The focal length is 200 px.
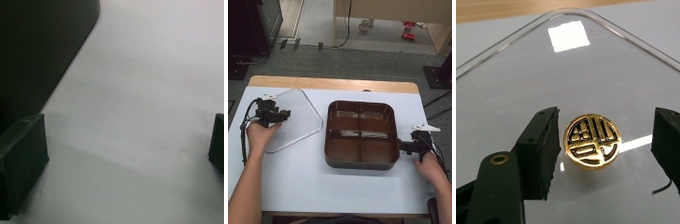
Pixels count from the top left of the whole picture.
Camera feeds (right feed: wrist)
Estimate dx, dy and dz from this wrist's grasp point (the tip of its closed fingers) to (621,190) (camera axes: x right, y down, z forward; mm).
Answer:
(14, 46, 21)

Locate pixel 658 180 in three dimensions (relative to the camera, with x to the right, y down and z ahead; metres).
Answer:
(0.063, 0.048, 0.135)

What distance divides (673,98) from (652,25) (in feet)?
0.31

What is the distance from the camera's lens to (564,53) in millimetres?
189

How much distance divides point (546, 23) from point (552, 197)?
16.6 centimetres

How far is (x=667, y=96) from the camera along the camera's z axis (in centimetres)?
16.9

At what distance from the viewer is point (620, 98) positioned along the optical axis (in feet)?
0.55

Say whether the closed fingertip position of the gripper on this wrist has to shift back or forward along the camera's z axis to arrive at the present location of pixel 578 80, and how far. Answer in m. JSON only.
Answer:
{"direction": "forward", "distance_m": 0.063}

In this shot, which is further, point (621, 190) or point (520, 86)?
point (520, 86)

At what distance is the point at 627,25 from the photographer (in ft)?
0.69

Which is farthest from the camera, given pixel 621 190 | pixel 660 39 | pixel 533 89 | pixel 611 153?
pixel 660 39

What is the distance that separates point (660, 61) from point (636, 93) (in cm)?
4.9

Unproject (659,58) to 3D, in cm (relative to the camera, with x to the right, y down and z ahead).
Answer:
(8.9, -5.2, 18.9)

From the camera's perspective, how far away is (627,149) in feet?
0.48

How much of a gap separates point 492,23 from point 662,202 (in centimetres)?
21.5

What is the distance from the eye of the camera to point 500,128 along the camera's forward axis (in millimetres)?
153

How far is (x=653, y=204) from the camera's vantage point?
0.420 feet

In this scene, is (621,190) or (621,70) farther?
(621,70)

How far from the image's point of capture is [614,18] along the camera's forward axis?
0.22m

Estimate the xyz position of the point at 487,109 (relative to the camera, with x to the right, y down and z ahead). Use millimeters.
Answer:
(-61, -2, 160)

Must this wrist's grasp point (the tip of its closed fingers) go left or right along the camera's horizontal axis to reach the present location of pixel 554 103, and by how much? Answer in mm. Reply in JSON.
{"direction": "left", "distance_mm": 32}

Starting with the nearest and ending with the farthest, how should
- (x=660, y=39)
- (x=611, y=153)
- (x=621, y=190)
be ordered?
(x=611, y=153)
(x=621, y=190)
(x=660, y=39)

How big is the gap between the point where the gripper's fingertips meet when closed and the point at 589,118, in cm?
1.1

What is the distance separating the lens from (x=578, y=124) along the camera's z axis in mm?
107

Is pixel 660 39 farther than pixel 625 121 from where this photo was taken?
Yes

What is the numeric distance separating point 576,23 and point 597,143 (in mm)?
147

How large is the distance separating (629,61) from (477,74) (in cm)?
13.4
